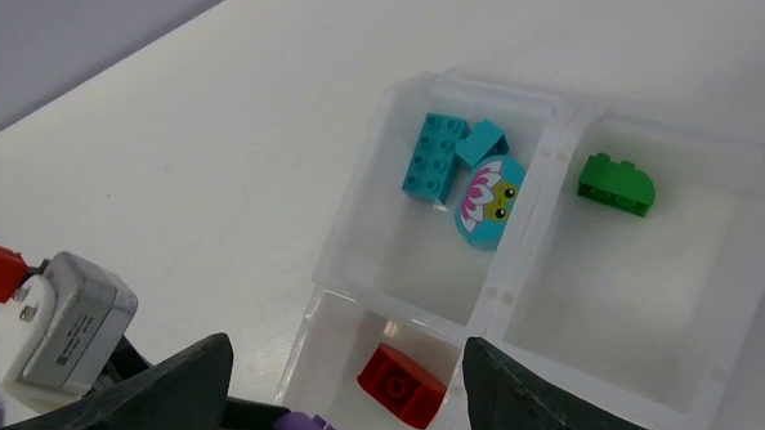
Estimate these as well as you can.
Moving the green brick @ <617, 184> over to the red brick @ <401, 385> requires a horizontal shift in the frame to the left.
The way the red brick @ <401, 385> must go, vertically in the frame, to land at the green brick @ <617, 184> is up.
